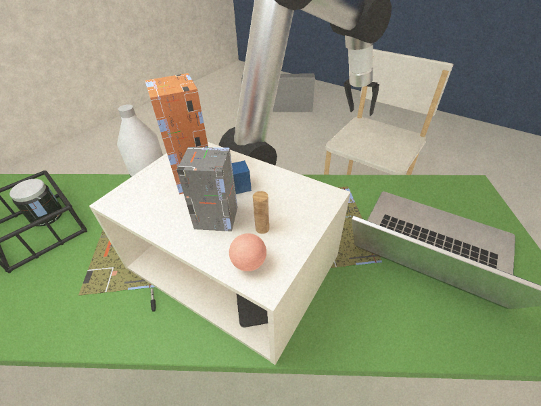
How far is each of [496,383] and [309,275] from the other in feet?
4.085

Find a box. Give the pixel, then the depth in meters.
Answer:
(209,187), 0.473 meters

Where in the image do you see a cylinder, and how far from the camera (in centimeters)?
(261, 212), 49.8 centimeters

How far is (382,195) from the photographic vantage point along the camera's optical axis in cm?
88.0

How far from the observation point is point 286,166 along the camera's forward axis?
233.4cm

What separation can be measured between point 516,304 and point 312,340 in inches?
15.30

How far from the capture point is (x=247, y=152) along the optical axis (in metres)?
0.748

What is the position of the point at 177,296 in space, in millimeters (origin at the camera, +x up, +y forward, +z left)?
(-200, 666, 199)

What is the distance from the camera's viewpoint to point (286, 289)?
1.494 ft

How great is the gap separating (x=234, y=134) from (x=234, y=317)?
0.437m

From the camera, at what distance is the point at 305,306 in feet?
2.040

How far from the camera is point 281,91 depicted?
2809 mm

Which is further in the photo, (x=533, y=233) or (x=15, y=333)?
(x=533, y=233)

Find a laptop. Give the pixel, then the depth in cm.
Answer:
[449, 238], 76.0 cm

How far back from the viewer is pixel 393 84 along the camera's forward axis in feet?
5.521

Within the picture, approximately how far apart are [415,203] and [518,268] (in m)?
0.266

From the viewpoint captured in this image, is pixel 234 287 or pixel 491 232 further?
pixel 491 232

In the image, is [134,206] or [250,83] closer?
[134,206]

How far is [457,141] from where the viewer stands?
2.516 meters

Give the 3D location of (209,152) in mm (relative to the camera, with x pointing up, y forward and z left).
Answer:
(78, 483, 95)

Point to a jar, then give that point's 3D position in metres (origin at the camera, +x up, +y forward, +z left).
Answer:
[35,200], at (0.006, 0.787, 0.594)
